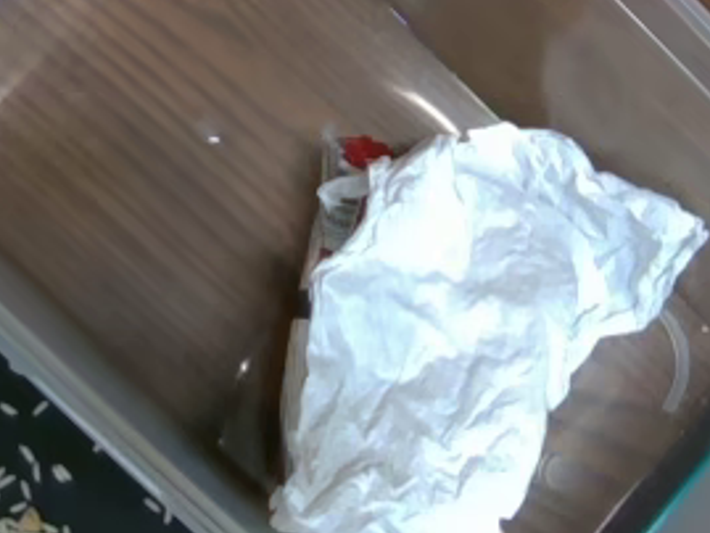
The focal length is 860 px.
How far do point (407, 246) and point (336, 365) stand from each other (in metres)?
0.045

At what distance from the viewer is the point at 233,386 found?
0.979ft

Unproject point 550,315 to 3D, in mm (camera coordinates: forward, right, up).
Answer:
(270, 59, -15)

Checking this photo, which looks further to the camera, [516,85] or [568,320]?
[516,85]

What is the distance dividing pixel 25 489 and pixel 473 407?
15.0 cm

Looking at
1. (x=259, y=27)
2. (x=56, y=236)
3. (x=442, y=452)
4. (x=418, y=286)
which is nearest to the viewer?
(x=442, y=452)

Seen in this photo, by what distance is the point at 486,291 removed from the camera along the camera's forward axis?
27.4 cm

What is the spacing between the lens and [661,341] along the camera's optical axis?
13.25 inches

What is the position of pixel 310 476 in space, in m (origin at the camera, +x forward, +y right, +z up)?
(0.225, -0.012, -0.056)

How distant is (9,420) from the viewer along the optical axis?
10.83 inches

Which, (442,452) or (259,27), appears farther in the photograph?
(259,27)

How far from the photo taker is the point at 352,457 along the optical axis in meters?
0.235

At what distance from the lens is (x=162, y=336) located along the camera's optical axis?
0.294 meters

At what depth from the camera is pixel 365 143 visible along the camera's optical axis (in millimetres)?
310

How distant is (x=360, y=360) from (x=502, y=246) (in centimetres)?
6.5

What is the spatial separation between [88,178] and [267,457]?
116 mm

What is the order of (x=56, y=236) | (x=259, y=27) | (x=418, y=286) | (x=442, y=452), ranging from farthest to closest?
(x=259, y=27) → (x=56, y=236) → (x=418, y=286) → (x=442, y=452)

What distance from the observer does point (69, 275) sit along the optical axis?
28.9cm

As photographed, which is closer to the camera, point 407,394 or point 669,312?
point 407,394

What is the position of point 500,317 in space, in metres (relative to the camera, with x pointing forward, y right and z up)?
(0.269, 0.044, -0.016)

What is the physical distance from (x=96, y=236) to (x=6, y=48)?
0.072 metres

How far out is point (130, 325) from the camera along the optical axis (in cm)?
29.2

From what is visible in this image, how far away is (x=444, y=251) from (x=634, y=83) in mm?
77
